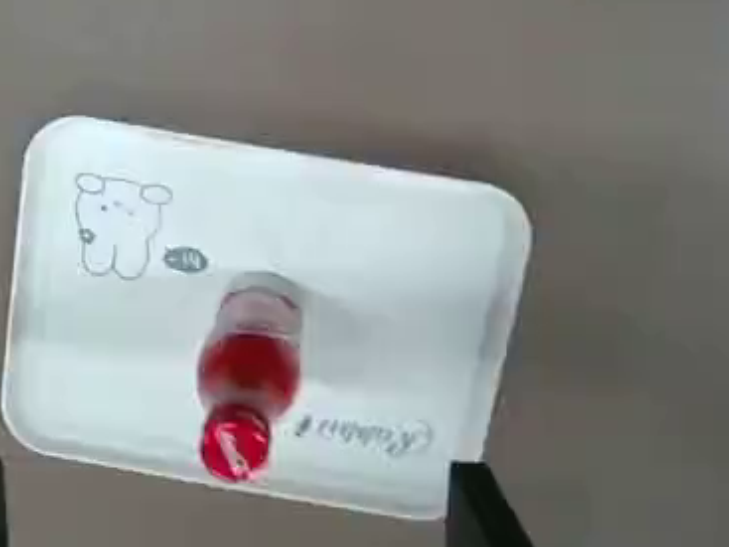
- lens-to-surface at x=598, y=66 distance: 0.461 m
- the surface at x=497, y=197 range from camera: 0.472 m
- range to the surface at x=145, y=440: 0.497 m
- the surface at x=644, y=492 depth estimate: 0.531 m
